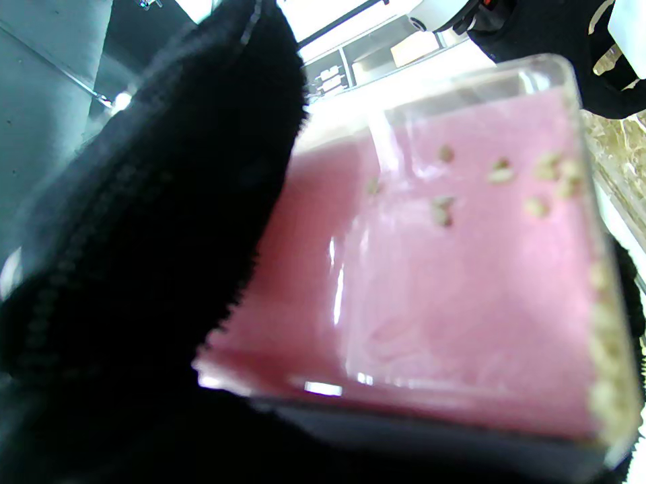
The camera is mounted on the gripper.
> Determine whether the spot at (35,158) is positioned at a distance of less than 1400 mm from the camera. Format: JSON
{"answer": false}
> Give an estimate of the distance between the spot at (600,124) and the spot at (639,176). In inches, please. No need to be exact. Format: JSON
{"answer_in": 3}
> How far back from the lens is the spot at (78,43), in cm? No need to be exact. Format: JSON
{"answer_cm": 230}
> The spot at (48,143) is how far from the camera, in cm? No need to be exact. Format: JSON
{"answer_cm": 213}
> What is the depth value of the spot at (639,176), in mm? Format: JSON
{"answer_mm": 371}
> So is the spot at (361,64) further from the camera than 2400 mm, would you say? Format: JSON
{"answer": false}
